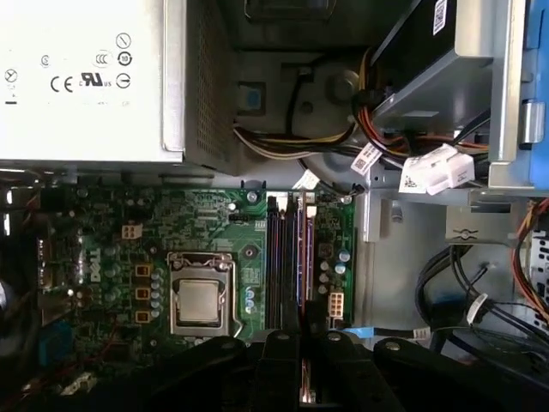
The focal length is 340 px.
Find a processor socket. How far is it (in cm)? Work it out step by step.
Position in the image: (202, 305)
Edge pixels: (170, 295), (234, 292)
Size in the image = √((234 − 170)² + (295 − 292)²) = 64 px
Real size ≈ 4.9 cm
Depth = focal length × real size ÷ size in the image = 340 × 4.9 ÷ 64 = 26.0 cm
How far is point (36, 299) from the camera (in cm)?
21.7
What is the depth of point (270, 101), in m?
0.265
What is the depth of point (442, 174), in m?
0.143
